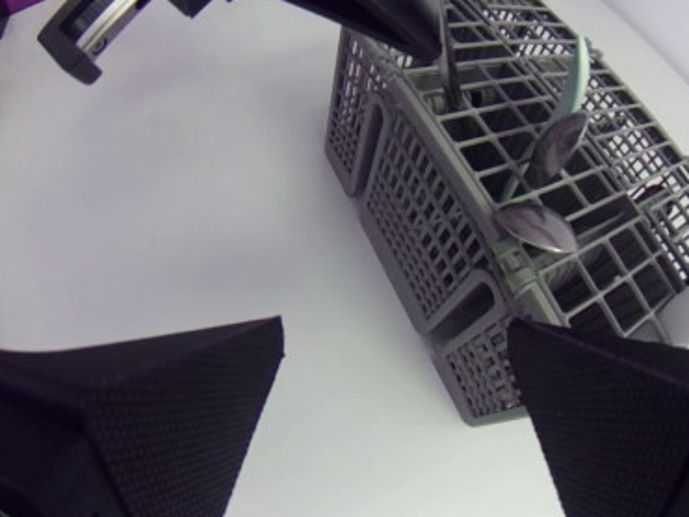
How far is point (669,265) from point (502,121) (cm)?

It comes to 9.4 centimeters.

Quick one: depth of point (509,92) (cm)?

The depth is 17.3 centimeters.

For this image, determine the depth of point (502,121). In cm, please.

Estimated at 16.2 centimeters.

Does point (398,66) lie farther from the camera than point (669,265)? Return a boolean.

true

